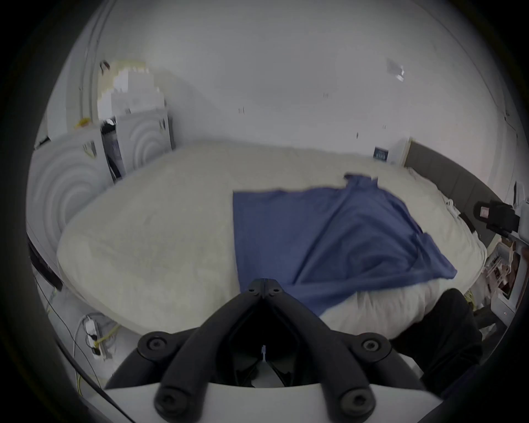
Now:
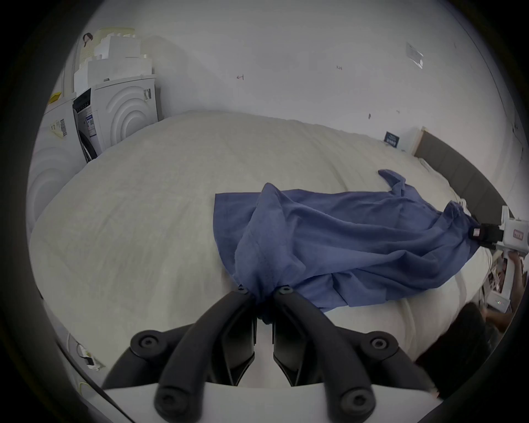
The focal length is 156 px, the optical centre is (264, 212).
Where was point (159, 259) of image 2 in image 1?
[190, 240]
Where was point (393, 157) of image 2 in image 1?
[375, 168]
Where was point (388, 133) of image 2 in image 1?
[376, 148]
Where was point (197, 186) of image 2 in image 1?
[212, 201]
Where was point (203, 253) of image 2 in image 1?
[217, 236]
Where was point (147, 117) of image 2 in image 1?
[162, 144]
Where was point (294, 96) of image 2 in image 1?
[287, 124]
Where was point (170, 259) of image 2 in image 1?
[197, 240]
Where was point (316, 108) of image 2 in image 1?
[308, 133]
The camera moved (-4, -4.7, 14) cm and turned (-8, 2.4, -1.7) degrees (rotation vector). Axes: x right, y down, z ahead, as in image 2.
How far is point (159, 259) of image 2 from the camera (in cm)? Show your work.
Match in image 1: (190, 240)
Lens distortion: too large to triangulate
Depth: about 16.3 cm
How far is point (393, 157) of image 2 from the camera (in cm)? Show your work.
Match in image 1: (375, 168)
Lens distortion: too large to triangulate
Depth: about 66.9 cm
